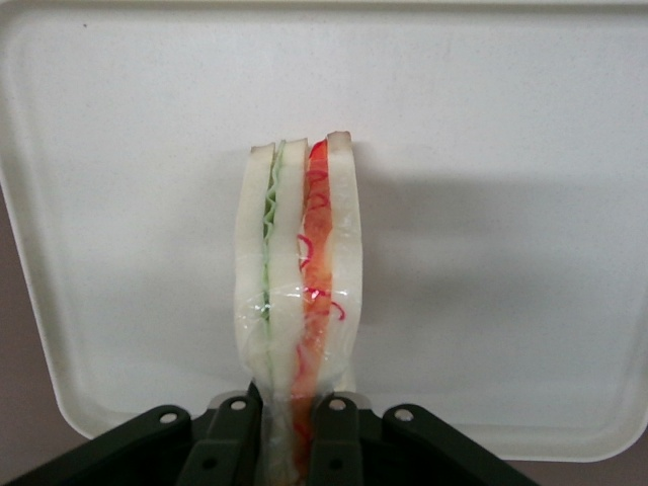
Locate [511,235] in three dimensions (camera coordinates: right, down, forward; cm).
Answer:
(10.3, -0.7, 21.9)

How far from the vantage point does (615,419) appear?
256 mm

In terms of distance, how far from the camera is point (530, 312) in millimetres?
234

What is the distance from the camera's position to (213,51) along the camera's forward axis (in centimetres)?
19.5

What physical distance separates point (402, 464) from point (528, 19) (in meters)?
0.199

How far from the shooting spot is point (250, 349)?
0.135 m

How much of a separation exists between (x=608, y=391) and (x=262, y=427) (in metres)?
0.236

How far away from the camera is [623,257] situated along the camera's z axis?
0.221 m

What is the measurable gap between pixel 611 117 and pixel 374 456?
20.1cm

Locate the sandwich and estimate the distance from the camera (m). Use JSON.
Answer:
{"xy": [296, 294], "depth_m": 0.135}

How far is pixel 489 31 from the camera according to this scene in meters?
0.187

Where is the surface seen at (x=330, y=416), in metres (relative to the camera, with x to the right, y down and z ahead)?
(0.001, 0.048, 0.111)

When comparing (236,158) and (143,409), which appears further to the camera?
(143,409)

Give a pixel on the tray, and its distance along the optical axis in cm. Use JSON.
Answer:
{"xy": [507, 201], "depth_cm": 21.3}

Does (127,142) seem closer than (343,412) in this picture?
No

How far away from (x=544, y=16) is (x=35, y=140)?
0.874 feet

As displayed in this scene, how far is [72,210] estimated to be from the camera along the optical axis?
224mm

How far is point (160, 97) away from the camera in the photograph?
0.665ft

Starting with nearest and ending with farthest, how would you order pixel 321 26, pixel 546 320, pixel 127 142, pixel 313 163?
pixel 313 163 → pixel 321 26 → pixel 127 142 → pixel 546 320
